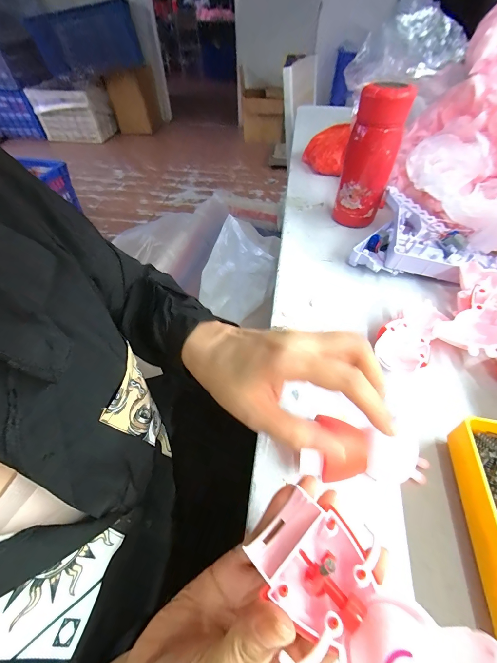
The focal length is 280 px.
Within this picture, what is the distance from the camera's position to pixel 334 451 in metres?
0.173

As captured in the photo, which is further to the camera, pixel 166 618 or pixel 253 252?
pixel 253 252

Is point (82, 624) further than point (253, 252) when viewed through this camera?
No

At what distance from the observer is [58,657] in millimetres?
170

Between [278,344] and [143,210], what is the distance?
90.33 inches

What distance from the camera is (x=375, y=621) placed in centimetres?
12.2

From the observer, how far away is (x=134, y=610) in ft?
0.712

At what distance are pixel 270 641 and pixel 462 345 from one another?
28.8 cm

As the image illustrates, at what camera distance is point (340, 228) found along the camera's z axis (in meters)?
0.482

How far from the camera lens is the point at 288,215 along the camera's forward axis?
0.504m

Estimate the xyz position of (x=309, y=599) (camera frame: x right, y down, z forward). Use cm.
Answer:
(3.0, 13.2, 14.0)

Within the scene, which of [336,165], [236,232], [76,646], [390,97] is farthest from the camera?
[236,232]

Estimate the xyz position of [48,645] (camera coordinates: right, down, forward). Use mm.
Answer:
(-120, 188, 169)

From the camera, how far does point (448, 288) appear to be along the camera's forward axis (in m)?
0.377

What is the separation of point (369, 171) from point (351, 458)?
426 millimetres

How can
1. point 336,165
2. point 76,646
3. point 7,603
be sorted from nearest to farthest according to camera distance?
point 7,603 → point 76,646 → point 336,165

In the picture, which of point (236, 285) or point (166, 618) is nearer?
point (166, 618)

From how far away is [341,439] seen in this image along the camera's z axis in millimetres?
230

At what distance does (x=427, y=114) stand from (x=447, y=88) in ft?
0.249

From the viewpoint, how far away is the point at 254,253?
619mm

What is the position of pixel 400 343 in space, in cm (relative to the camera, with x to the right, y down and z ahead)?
(15.5, 1.2, 28.9)

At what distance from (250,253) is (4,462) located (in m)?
0.549

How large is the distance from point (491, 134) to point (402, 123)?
0.484 ft
